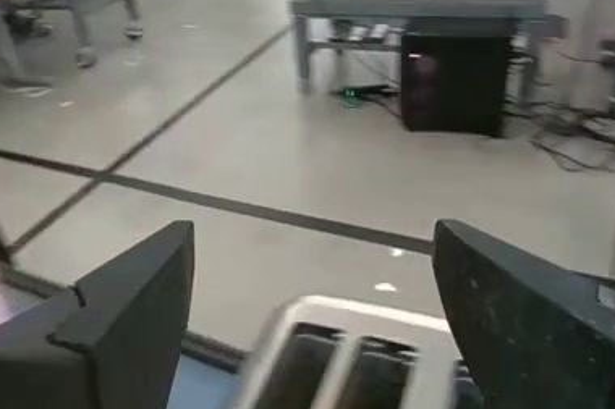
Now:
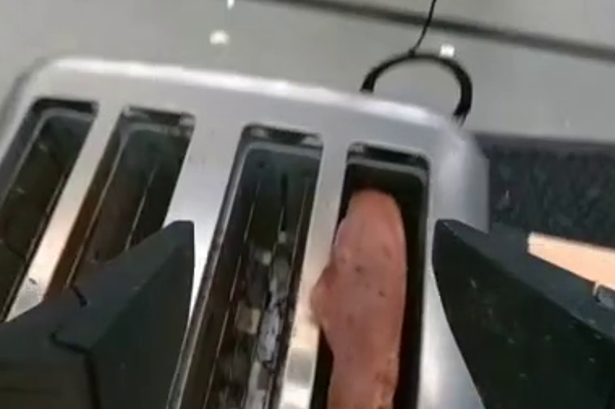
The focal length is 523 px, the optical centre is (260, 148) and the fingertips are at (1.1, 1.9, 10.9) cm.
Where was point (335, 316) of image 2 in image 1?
out of view
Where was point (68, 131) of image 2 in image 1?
[309, 351]
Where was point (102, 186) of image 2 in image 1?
[341, 397]
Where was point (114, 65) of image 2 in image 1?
[340, 302]
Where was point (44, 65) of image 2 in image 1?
[297, 300]
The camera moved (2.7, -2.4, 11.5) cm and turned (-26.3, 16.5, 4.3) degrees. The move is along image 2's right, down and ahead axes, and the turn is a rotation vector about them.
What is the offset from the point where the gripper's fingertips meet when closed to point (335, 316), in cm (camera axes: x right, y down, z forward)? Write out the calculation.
Match in image 1: out of view, so can't triangulate
Depth by eye ≈ 18.8 cm
Right of the camera = (x - centre x) * depth / focal length = (335 - 260) * 18.8 / 523 = 2.7 cm
Down from the camera = (y - centre y) * depth / focal length = (316 - 148) * 18.8 / 523 = 6.0 cm
Offset = (right, down, depth) - fingertips = (2.7, 6.0, 18.8) - (1.1, 1.9, 10.9) = (1.6, 4.1, 7.9) cm
Is that point where the fingertips would close? no
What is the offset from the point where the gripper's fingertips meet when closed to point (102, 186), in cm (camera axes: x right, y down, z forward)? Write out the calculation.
Match in image 1: (341, 397)
Lens distortion: small
Corrected for the turn = (341, 397) rotated by (26.3, -16.5, -4.3) degrees = (194, 138)
Parallax in x = 194 - 102 = 92 px
Pixels from centre = 194 - 260 = -66 px
Depth = (focal length * move right - pixels from centre * move ahead) / parallax = (523 * 2.7 - (-66) * 11.5) / 92 = (1412.1 - (-759)) / 92 = 2171.1 / 92 = 23.6 cm
Right of the camera = (x - centre x) * depth / focal length = (102 - 260) * 23.6 / 523 = -7.1 cm
Down from the camera = (y - centre y) * depth / focal length = (186 - 148) * 23.6 / 523 = 1.7 cm
Offset = (right, down, depth) - fingertips = (-7.1, 1.7, 23.6) - (1.1, 1.9, 10.9) = (-8.2, -0.2, 12.7) cm
Is that point where the fingertips would close? no
